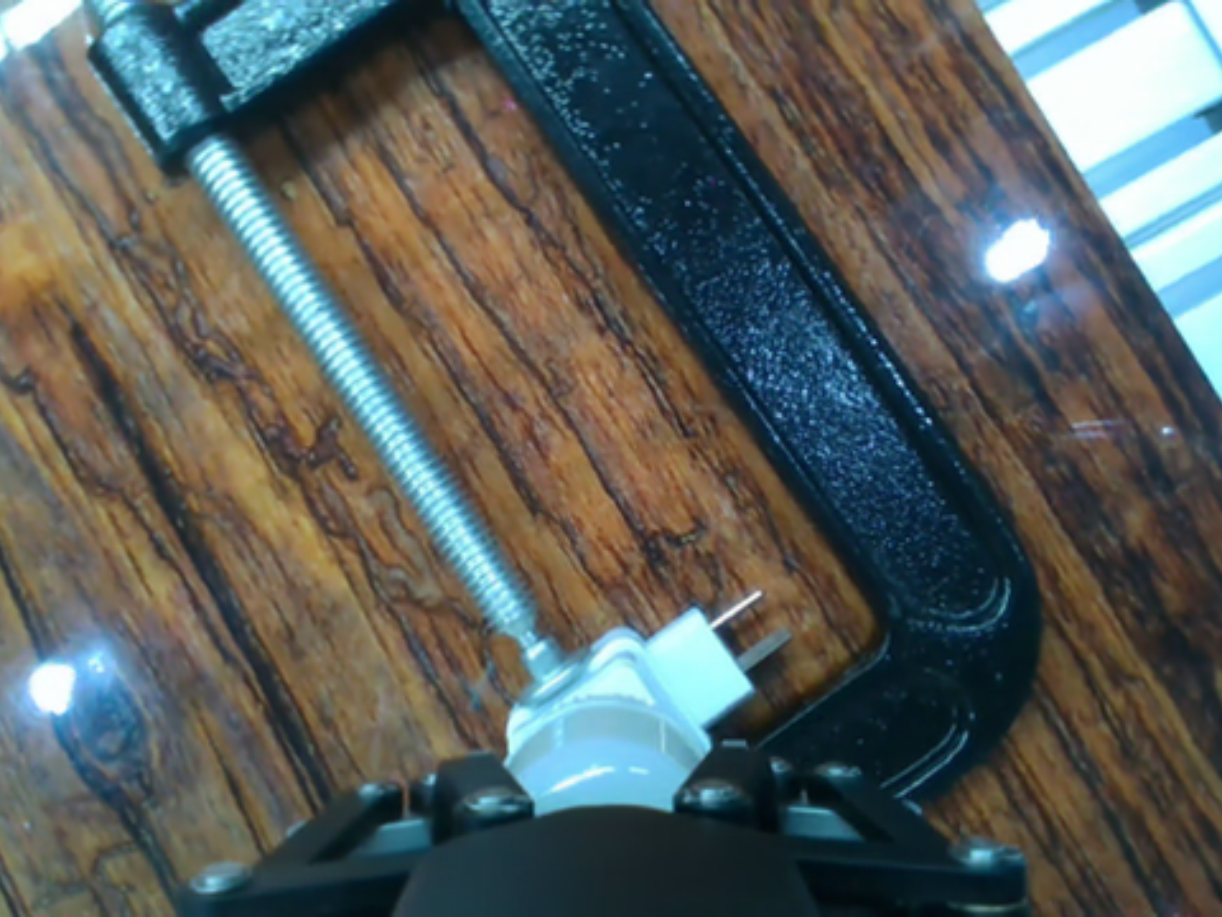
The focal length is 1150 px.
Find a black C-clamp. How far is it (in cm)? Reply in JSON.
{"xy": [197, 59], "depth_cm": 31.1}
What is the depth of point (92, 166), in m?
0.335
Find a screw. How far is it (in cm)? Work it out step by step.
Pixel: (220, 166)
Edge pixels: (203, 140), (552, 672)
Span in pixels = √((552 - 203)² + (672 - 140)²) = 636 px
Physical span ≈ 17.3 cm
Distance = focal length · physical span / span in pixels = 1150 · 17.3 / 636 = 31.3 cm
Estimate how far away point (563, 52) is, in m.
0.319
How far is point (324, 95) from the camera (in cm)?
33.3
